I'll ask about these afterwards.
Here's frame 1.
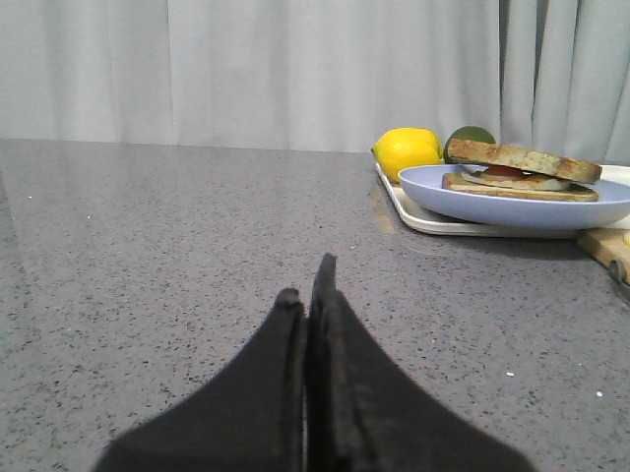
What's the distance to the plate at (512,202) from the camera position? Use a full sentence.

From the viewpoint of this photo, the plate at (512,202) is 394mm away.

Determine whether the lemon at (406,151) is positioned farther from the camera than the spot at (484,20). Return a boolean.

False

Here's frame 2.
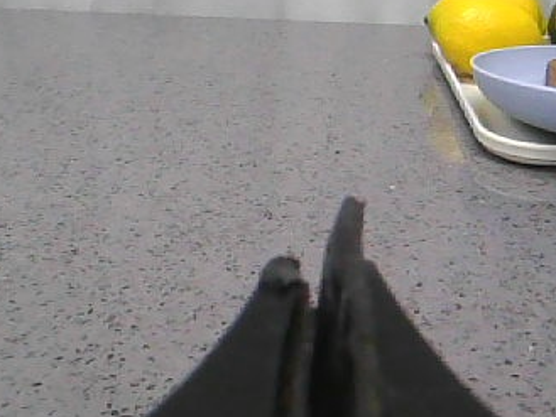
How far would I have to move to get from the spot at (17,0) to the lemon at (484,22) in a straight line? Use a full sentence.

The vector from the spot at (17,0) to the lemon at (484,22) has a length of 438mm.

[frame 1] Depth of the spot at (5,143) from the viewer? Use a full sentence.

Seen from the camera, the spot at (5,143) lies at a depth of 756mm.

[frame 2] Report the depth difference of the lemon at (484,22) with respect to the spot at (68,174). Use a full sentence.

The front-to-back separation from the spot at (68,174) back to the lemon at (484,22) is 143mm.

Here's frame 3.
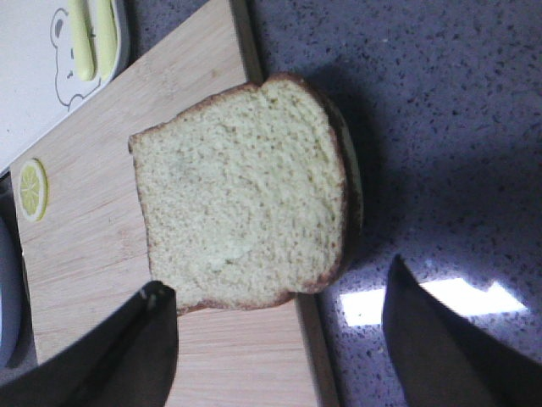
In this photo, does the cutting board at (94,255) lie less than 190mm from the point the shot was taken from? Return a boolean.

False

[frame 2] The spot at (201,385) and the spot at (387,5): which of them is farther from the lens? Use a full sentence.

Depth comparison of the spot at (201,385) and the spot at (387,5): the farther is the spot at (387,5).

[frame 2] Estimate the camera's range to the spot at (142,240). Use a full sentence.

The camera is separated from the spot at (142,240) by 362mm.

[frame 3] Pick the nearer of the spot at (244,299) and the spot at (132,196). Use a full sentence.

Comparing the spot at (244,299) and the spot at (132,196), the smaller distance from the camera belongs to the spot at (244,299).

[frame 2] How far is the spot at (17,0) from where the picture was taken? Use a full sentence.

Relative to the camera, the spot at (17,0) sits at a depth of 769mm.

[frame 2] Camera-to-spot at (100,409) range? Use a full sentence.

The depth of the spot at (100,409) is 262mm.

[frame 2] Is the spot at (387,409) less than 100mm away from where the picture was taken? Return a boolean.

True

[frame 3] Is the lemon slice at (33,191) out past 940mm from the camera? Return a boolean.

False

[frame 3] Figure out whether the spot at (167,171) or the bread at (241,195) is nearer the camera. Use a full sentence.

Looking at the bread at (241,195) and the spot at (167,171), the camera sits closer to the bread at (241,195).

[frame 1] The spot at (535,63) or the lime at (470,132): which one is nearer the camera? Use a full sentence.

Looking at the spot at (535,63) and the lime at (470,132), what sits nearer the lens is the lime at (470,132).

